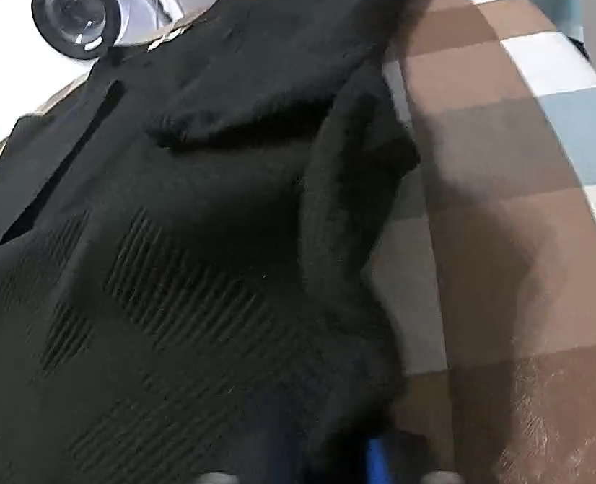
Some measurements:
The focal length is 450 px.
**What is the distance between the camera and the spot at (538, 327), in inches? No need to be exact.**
Approximately 5 inches

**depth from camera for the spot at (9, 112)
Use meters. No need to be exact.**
Approximately 2.23 meters

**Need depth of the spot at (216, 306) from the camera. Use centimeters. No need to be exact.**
Approximately 17 centimeters

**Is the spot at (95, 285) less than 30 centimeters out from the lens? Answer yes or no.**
Yes

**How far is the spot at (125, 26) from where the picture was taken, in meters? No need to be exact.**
Approximately 1.78 meters

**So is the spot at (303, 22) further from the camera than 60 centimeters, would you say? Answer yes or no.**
No

